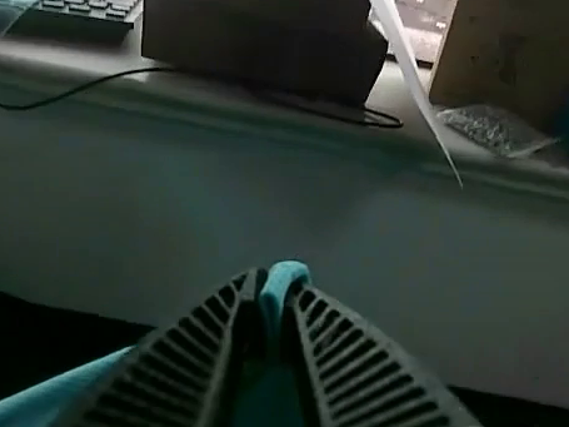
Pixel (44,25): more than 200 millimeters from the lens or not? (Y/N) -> Y
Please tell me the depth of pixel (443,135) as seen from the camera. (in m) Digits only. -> 0.477
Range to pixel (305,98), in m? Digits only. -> 0.489
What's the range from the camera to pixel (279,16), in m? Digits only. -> 0.456
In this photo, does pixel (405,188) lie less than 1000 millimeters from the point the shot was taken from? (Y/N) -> Y
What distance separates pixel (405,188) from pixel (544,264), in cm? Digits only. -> 15.1
